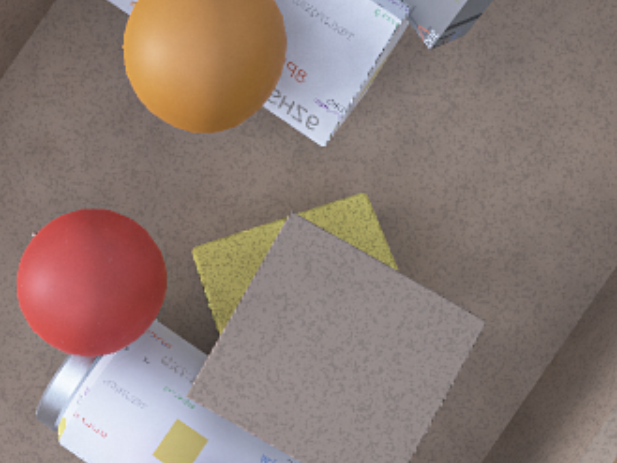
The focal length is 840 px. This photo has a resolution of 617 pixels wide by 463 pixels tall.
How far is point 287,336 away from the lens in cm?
39.6

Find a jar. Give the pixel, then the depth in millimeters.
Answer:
(156, 426), 416 millimeters

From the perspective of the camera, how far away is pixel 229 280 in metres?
0.465

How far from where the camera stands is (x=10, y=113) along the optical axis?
51.3 cm

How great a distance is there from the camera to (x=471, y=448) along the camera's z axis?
1.667 feet

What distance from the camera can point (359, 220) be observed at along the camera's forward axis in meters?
0.481

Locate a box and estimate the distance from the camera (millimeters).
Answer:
(336,358), 396 millimeters

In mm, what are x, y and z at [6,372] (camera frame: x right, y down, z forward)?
(-184, 85, 497)

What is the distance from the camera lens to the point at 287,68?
1.506ft

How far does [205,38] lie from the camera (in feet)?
1.251

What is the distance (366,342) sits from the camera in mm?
398
